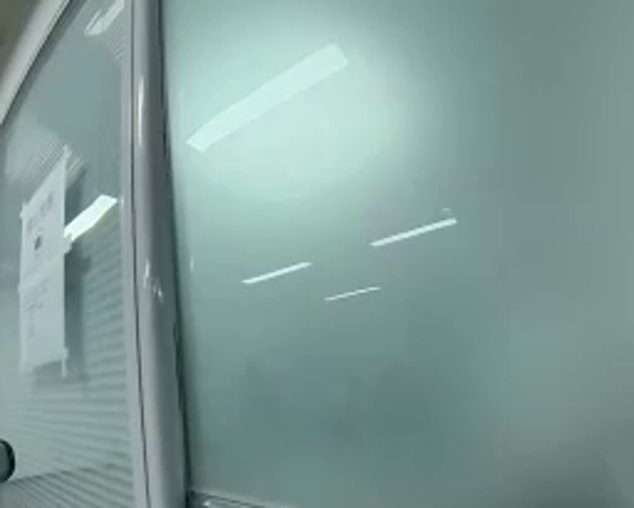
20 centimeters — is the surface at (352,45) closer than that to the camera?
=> no
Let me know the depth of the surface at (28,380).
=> 63.2 centimeters
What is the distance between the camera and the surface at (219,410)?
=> 37.3 centimeters
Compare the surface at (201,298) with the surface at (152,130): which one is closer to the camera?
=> the surface at (201,298)
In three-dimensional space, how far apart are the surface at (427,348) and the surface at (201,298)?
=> 25.9 centimeters
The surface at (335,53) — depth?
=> 37.6 centimeters
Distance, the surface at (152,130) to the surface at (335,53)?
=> 28.5 centimeters
